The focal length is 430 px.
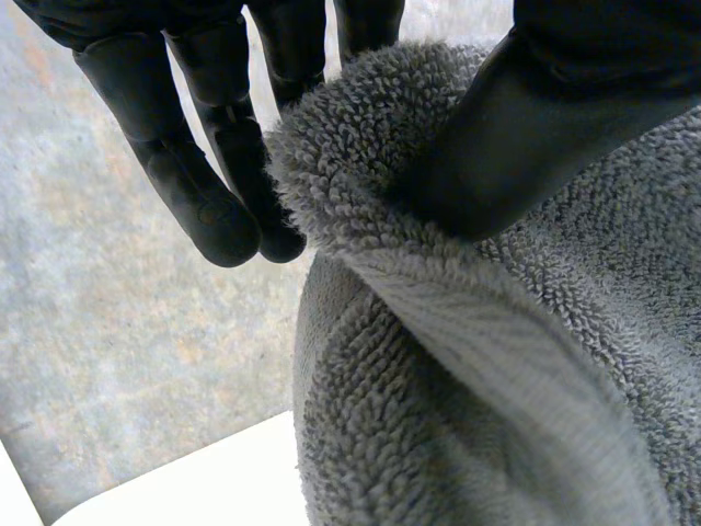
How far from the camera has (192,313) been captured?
2.096 feet

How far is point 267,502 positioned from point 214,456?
163mm

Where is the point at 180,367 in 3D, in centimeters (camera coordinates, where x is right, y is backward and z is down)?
(-25.6, -64.0, 15.1)

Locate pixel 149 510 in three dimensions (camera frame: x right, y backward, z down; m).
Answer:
(-0.261, -0.550, 0.315)

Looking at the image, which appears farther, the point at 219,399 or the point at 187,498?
the point at 219,399

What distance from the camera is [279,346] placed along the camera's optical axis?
681 mm

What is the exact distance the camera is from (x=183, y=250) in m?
0.628

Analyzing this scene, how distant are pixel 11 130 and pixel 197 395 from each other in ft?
1.436

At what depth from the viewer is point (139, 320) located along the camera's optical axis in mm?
618

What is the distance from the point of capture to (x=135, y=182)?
60.3 centimetres

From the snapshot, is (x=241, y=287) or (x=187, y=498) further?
(x=241, y=287)

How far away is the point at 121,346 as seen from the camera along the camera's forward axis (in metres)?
0.614

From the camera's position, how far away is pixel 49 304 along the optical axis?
0.584 metres

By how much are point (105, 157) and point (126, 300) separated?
202mm

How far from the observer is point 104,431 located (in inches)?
24.27

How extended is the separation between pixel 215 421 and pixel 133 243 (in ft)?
0.964
